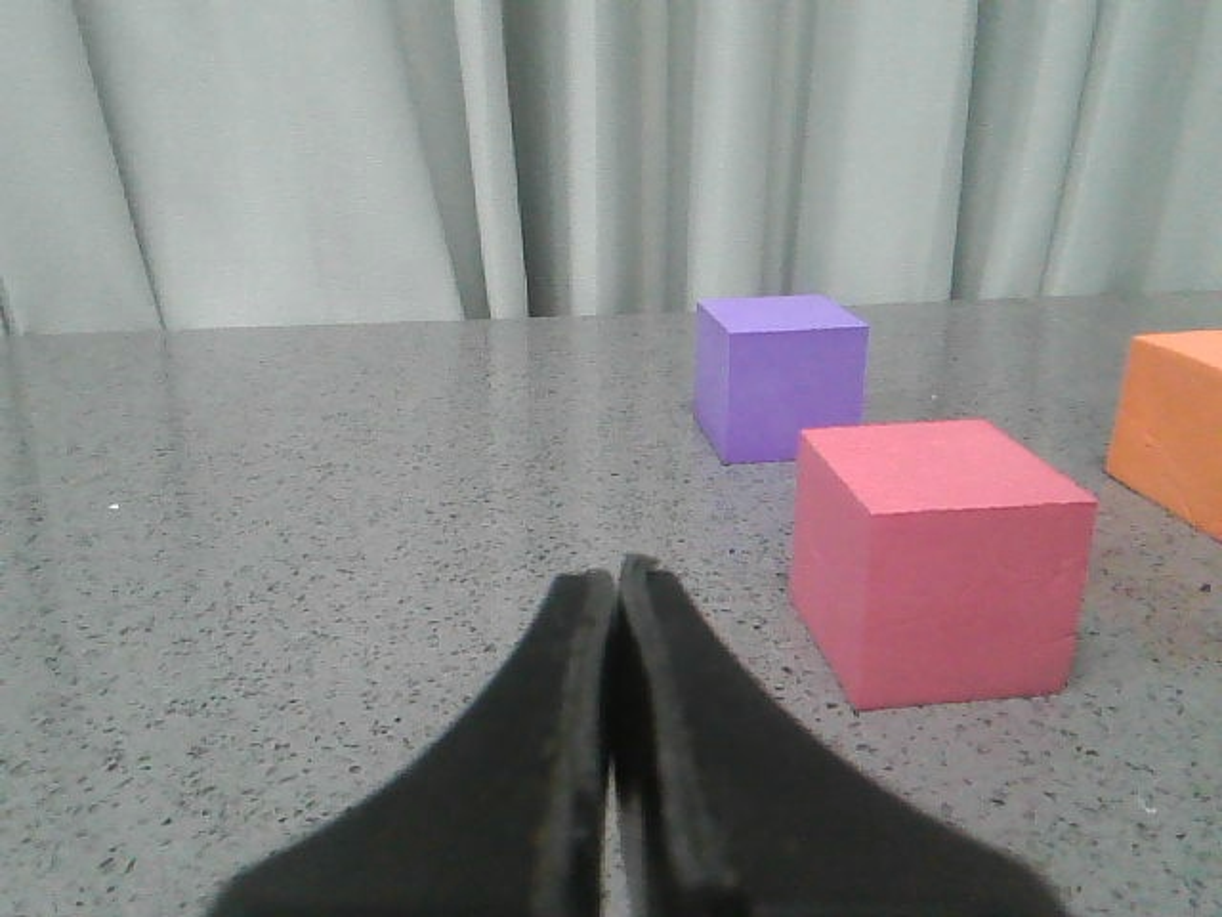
A person stands across from the camera looking straight at it. To that person, is the orange cube at pixel (1165, 453) on the left or right side of the purple cube at pixel (778, 358)?

Left.

Drawing a vertical divider line midway between the purple cube at pixel (778, 358) and the orange cube at pixel (1165, 453), which side of it is the orange cube at pixel (1165, 453) on, right or left?

Right.

Suppose a laser rangefinder on the camera measures both. Which reflection returns sooner, the pink-red cube at pixel (944, 539) or the orange cube at pixel (1165, 453)?

The pink-red cube.

A horizontal line sweeps up the photo from the bottom edge. Which of the pink-red cube at pixel (944, 539) or the purple cube at pixel (778, 358) does it touch first?

The pink-red cube.

